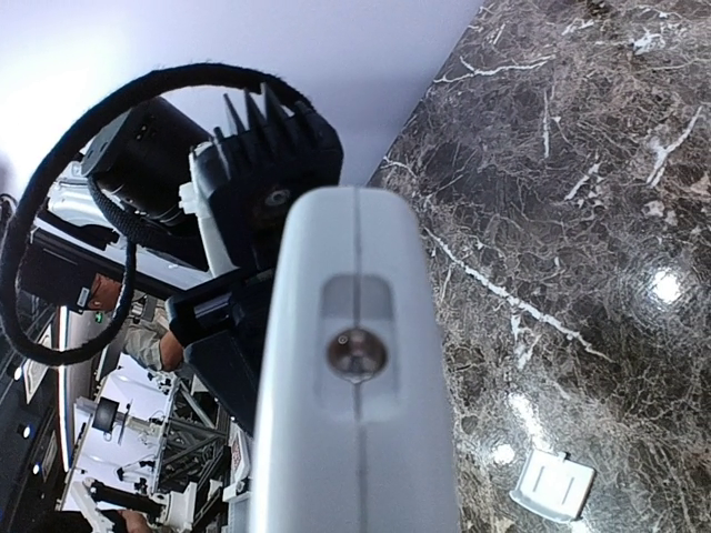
Find the distance between point column 446, row 114 and the camera. Use centimeters. Return JSON. Answer: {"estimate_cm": 49.3}
Which is the more faraway one, point column 330, row 44 or point column 574, row 84? Return JSON. Answer: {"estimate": "point column 330, row 44"}
Point column 569, row 483 vs point column 620, row 174: is the first one farther from the camera? Return JSON. Answer: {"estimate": false}
How far off is point column 123, row 383 from whoever took this picture (centimeters)? Return JSON. Answer: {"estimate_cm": 339.4}
please estimate depth for point column 108, row 396
Use centimeters. Return JSON. Answer: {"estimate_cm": 297.3}
Kindly provide the distance between point column 330, row 44 and point column 569, row 483. Use centimeters. Return JSON. Answer: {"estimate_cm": 66.3}
What is the true 3D distance from point column 574, row 84 to point column 108, row 396 (centimeters)? Return JSON. Answer: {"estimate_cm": 389.0}
